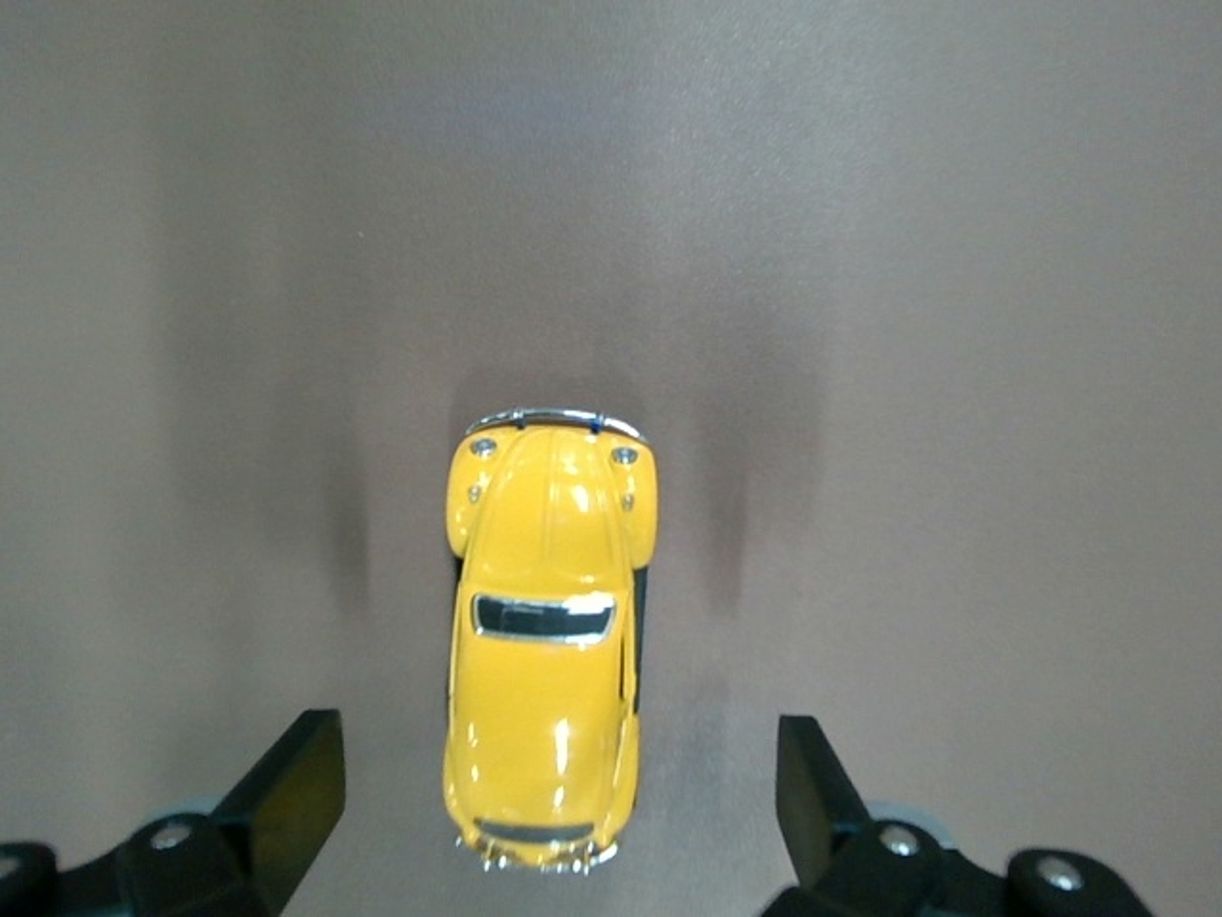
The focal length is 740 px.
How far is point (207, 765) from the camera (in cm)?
18.5
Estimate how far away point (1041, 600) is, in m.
0.184
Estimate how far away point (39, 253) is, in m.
0.168
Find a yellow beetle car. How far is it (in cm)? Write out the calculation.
Location: (554, 486)
Endpoints: (453, 639), (640, 641)
Apparent span = sqrt((640 - 453)^2 + (641 - 639)^2) = 187 px
Physical span ≈ 4.0 cm
Distance = focal length * physical span / apparent span = 740 * 4.0 / 187 = 15.8 cm
